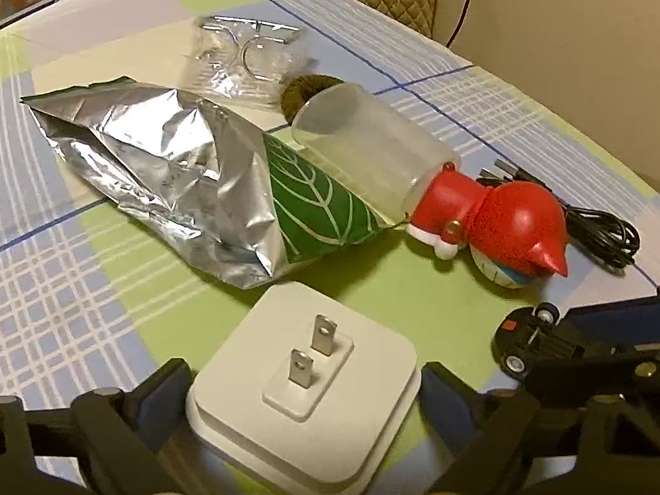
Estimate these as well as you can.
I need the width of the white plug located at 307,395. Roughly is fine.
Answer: Around 57 mm, I'd say.
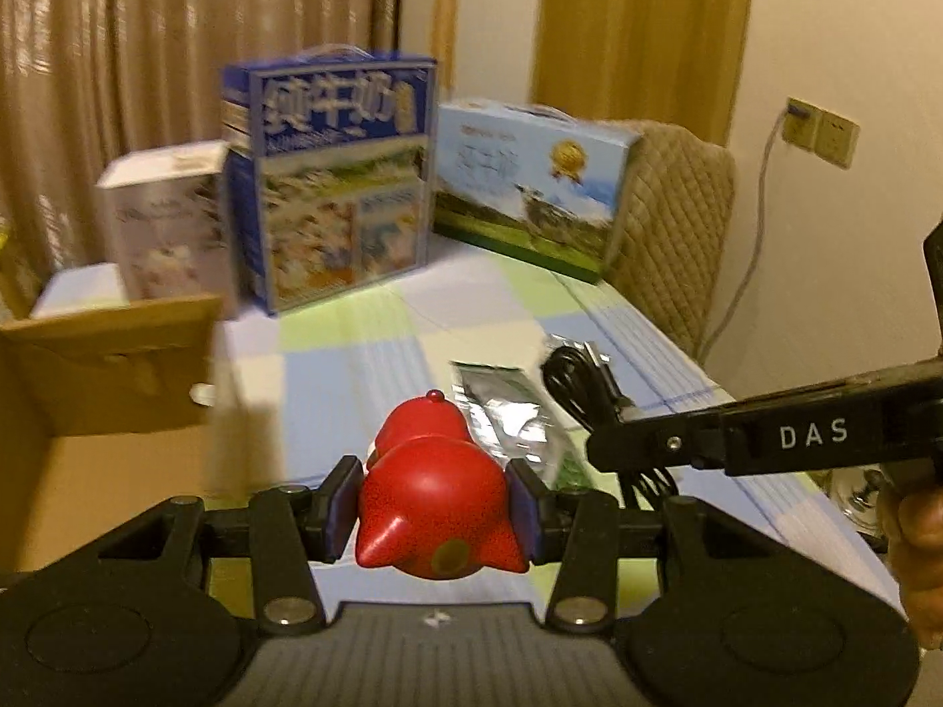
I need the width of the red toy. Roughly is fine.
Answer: Around 40 mm, I'd say.
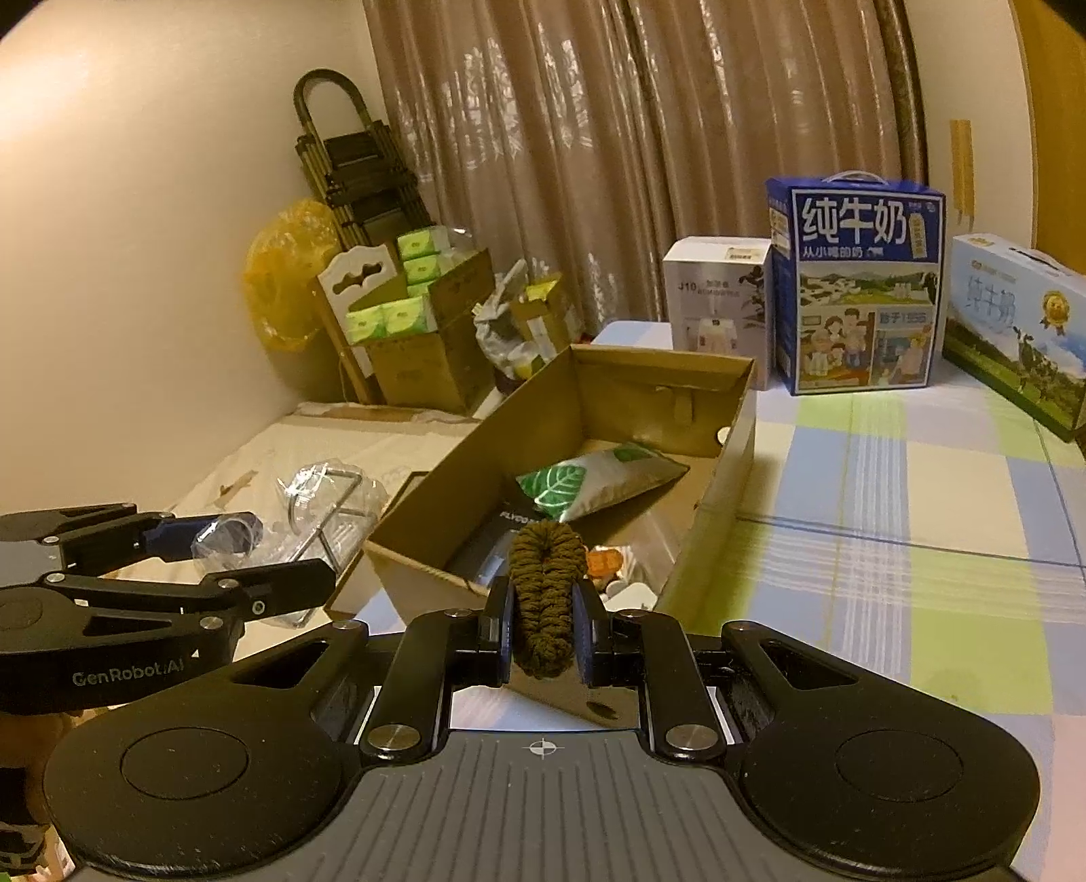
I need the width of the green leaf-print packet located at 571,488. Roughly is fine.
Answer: Around 55 mm, I'd say.
